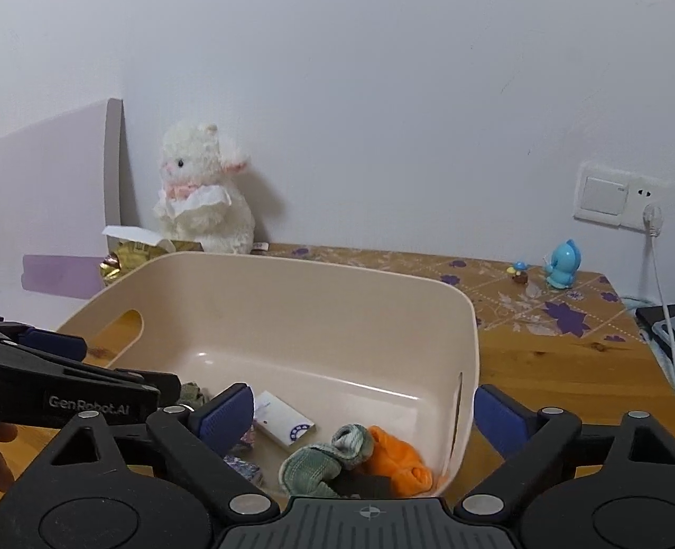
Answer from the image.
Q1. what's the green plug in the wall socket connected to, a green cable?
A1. The plug and cable are white, not green.

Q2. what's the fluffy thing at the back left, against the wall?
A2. a white plush toy

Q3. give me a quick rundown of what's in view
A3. A pale plastic bin sits on a wooden table against a plain wall, holding some cloths, a small white box and a few other bits. Behind it are a white plush toy, a patterned mat and a couple of small figurines, with a switch and socket on the wall to the right. Black gripper jaws with blue pads are in the foreground.

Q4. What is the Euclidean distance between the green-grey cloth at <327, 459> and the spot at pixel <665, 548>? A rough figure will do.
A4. Roughly 212 mm in a straight line.

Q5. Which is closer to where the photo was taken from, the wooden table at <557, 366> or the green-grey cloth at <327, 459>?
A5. It's the green-grey cloth.

